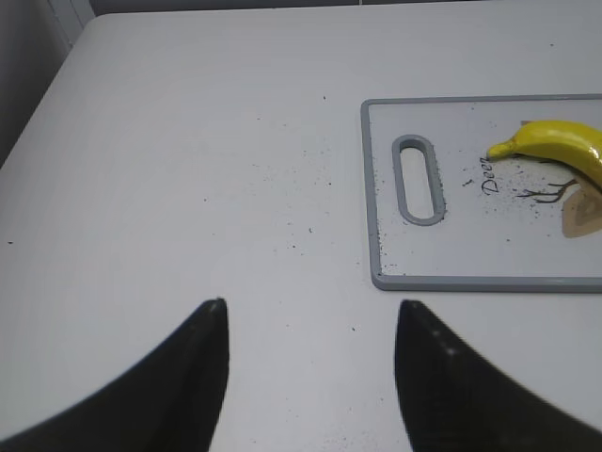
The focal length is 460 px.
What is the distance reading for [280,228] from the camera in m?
0.410

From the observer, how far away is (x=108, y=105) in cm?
52.9

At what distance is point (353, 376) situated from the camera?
32.8 centimetres

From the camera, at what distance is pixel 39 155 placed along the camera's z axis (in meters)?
0.485

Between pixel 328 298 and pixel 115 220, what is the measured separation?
211 millimetres

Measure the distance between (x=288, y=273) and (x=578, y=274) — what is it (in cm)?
22.7

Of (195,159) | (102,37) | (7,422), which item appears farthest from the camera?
(102,37)

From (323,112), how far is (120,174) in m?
0.219

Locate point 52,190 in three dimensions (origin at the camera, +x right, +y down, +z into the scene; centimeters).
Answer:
(-24.5, -2.1, 45.3)

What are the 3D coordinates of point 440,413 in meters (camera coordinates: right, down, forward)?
(0.025, 0.037, 0.086)

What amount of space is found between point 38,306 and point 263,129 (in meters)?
0.264

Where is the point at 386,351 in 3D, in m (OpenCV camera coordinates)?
(0.060, 0.102, 0.338)

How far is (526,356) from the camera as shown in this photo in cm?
33.0

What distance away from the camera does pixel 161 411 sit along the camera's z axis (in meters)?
0.071

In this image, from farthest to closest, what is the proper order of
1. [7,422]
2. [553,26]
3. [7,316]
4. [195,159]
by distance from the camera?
[553,26]
[195,159]
[7,316]
[7,422]

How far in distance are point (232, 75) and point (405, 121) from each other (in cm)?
21.5

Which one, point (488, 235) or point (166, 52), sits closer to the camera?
point (488, 235)

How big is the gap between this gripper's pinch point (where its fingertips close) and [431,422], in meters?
0.037

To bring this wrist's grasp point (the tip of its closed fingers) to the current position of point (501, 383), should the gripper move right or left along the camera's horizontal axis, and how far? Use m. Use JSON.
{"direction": "right", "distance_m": 0.032}

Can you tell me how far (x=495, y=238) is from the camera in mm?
384

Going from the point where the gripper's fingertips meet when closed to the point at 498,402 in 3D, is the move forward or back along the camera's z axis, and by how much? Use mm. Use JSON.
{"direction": "back", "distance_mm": 46}

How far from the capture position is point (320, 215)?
416 millimetres

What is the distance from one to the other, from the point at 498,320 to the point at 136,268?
292 millimetres

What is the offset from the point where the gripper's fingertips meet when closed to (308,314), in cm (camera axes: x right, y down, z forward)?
(0.1, 4.7, 23.8)

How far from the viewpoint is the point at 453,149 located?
0.451m

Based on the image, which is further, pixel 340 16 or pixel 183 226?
pixel 340 16

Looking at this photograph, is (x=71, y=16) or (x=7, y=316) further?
(x=71, y=16)
